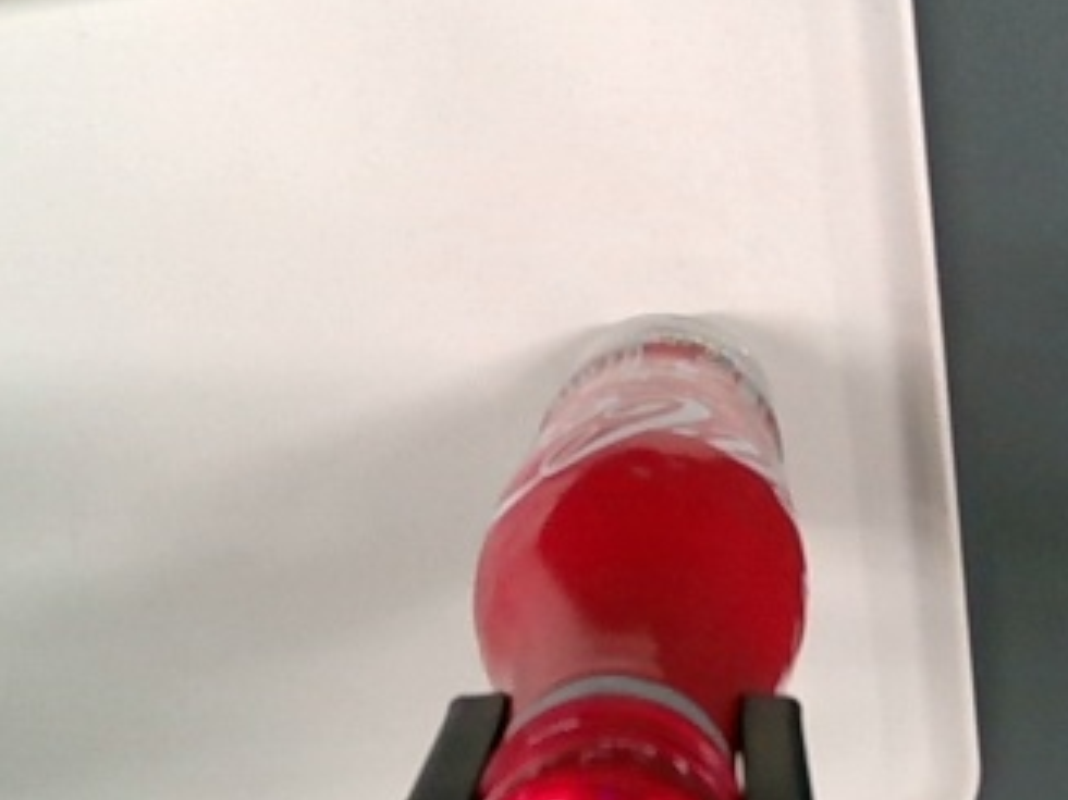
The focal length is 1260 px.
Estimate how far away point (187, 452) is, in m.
0.32
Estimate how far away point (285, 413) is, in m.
0.32
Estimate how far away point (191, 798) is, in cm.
34.4
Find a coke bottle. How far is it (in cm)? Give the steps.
Location: (641, 569)
Endpoints: (485, 666), (782, 676)
Apparent span = √((782 - 485)² + (676 - 666)²) = 297 px
Real span ≈ 4.0 cm
Depth = focal length · real span / apparent span = 1260 · 4.0 / 297 = 17.0 cm
